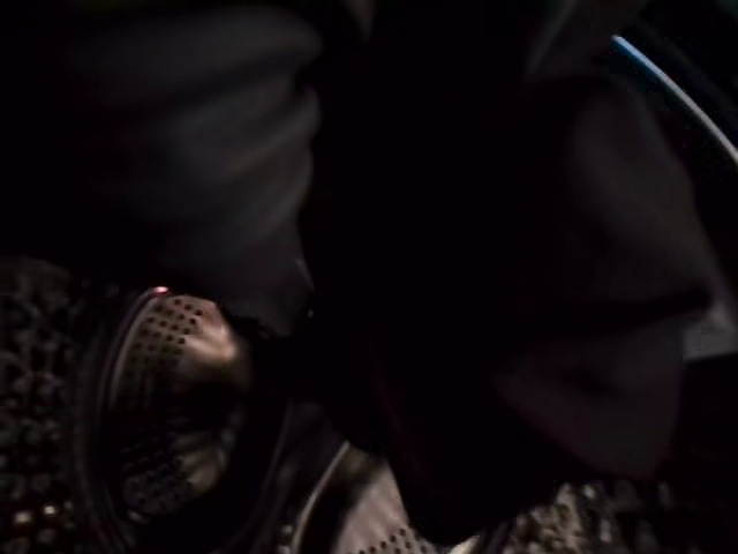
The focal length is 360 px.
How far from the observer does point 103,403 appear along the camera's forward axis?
0.411m

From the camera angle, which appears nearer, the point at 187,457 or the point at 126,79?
the point at 126,79

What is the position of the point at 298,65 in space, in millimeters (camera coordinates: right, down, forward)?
(-11, -47, 75)

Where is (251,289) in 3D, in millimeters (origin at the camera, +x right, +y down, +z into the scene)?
(-32, -2, 117)

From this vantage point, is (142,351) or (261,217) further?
(142,351)

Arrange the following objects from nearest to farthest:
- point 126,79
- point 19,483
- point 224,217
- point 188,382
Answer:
point 126,79 → point 224,217 → point 19,483 → point 188,382

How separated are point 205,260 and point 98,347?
40.3 cm

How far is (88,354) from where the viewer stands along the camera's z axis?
0.405 meters

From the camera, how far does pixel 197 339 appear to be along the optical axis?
1.643 feet

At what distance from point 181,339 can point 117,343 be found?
0.079 m

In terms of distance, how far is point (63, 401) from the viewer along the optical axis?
0.387 m

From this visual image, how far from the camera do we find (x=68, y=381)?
392 millimetres

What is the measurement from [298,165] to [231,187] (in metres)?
0.020

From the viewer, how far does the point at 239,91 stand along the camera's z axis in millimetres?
71

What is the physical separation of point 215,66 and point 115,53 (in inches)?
0.66

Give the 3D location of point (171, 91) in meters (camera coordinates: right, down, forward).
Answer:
(-0.034, -0.038, 0.069)

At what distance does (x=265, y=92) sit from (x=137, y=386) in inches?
18.76

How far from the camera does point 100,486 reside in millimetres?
388

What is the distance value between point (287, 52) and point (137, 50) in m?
0.025

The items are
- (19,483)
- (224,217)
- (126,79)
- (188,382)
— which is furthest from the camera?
(188,382)

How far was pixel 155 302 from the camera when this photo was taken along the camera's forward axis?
0.466m

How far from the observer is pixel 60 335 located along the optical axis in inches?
15.63

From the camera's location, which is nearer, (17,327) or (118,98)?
(118,98)
